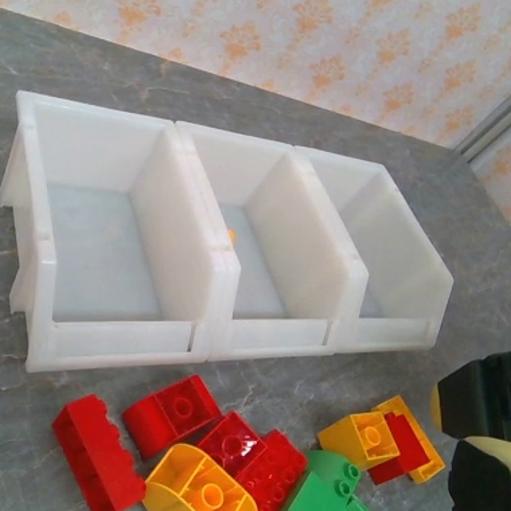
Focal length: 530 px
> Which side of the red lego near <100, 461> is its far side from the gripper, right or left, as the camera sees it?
left
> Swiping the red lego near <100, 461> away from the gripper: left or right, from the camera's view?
left
